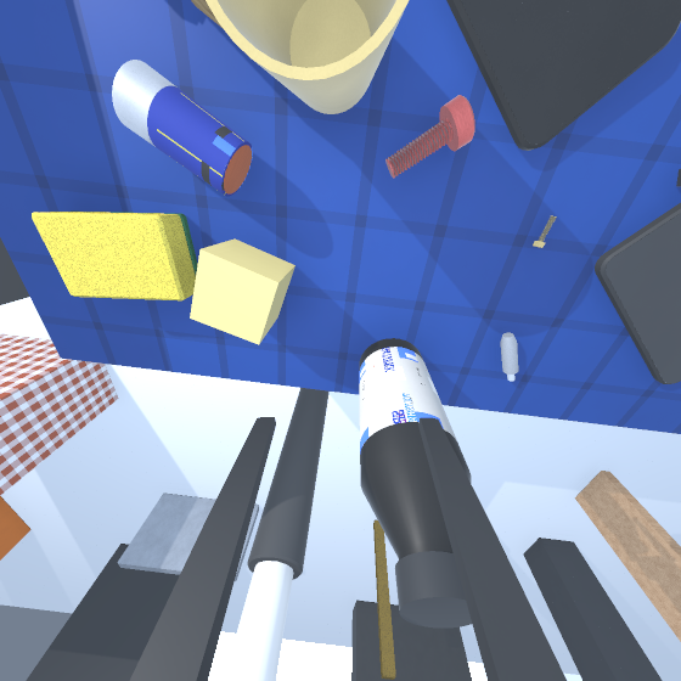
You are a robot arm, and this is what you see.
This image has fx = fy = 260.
Query: How far into the scene is the block at x=240, y=290, counting from the camera (cm)? No need to be exact. Digits only.
Result: 16
Query: the depth at the battery at x=180, y=127 (cm)? No need to be exact. Digits only.
Result: 13
Query: Of the two, the sponge at x=120, y=253 and the plug at x=510, y=355, which one is farther back?
Result: plug
Query: How far is the cup at x=314, y=43 from where the picture was taken (cm)? No need to be exact. Digits only.
Result: 14
Query: Compute the depth of the bolt at x=445, y=131 in camera coordinates. Use cm. No need to be exact. Digits only.
Result: 14
Query: 5.2 cm: is the bottle at x=407, y=482 farther than that from the camera? Yes or no?
Result: Yes.
Query: What distance is the spot at pixel x=342, y=521 from the camera at (cm)? No need to be exact. Digits only.
Result: 167
Query: So how far away from us is the spot at pixel x=309, y=252 in this picture (cm)? No need to be exact. Digits only.
Result: 19
